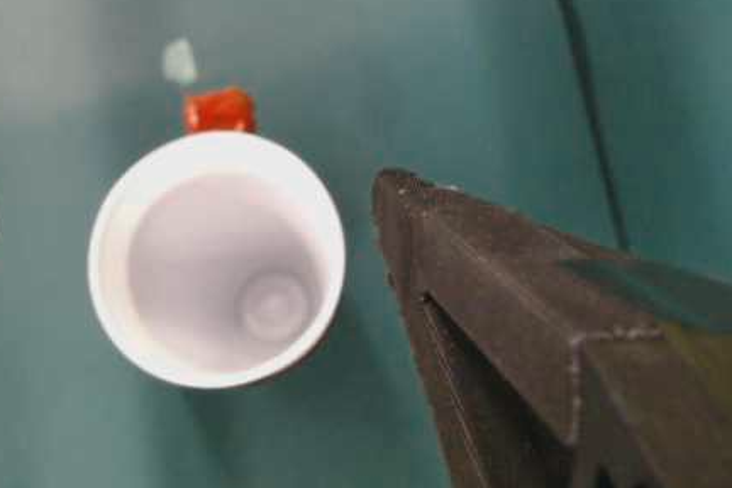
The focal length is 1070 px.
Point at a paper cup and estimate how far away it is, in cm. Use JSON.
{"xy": [219, 258], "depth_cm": 37.6}
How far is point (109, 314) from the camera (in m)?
0.322
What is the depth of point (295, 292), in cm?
38.5
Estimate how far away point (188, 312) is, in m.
0.361
